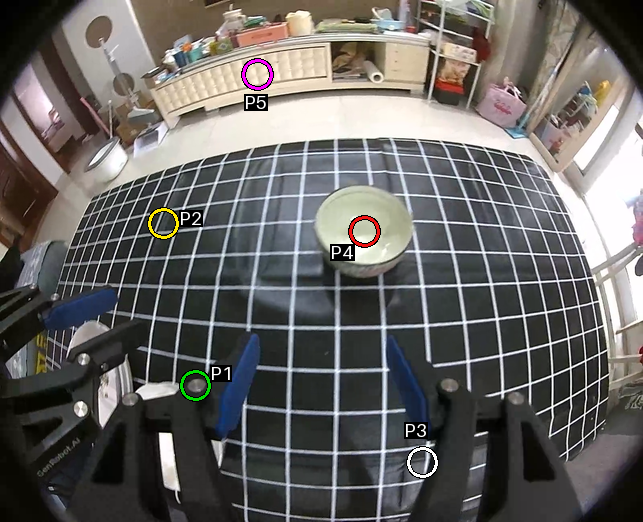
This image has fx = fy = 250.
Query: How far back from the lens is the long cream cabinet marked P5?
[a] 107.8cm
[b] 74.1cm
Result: [a]
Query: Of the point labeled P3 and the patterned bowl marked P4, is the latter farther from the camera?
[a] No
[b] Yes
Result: [b]
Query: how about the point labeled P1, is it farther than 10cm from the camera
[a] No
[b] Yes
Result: [a]
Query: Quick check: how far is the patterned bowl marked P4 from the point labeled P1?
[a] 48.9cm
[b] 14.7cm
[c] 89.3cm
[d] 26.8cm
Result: [d]
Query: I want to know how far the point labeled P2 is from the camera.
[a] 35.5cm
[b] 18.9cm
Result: [a]
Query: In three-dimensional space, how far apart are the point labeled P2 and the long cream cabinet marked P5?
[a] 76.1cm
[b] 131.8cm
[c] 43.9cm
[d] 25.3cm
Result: [b]
